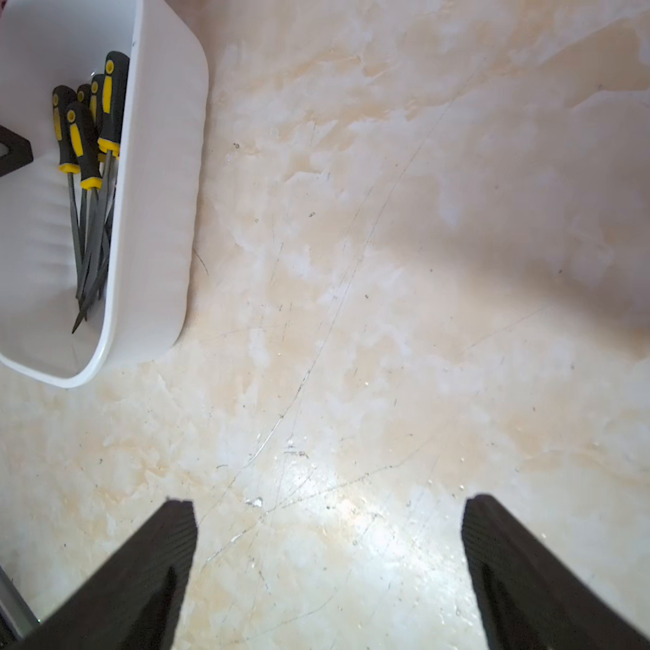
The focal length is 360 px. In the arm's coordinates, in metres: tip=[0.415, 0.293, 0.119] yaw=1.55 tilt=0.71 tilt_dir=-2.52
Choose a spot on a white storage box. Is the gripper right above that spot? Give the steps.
White storage box: pixel (55, 37)
Where the gripper would land: (418, 441)
Error right in the picture ≈ -0.249 m
Error up in the picture ≈ 0.260 m
Picture right, in the arm's axes = (cos(yaw), sin(yaw)) = (cos(1.55), sin(1.55)) = (0.021, 1.000)
Picture up, in the arm's axes = (-sin(yaw), cos(yaw)) = (-1.000, 0.021)
Move = error right × picture right + error up × picture up = -0.249 × (0.021, 1.000) + 0.260 × (-1.000, 0.021) = (-0.265, -0.244) m
Goal = tip + move = (0.415, 0.293) + (-0.265, -0.244) = (0.150, 0.049) m
Distance to move = √((-0.265)² + (-0.244)²) = 0.360 m
Lined up (within 0.02 m)? 0.360 ≥ 0.02, so no
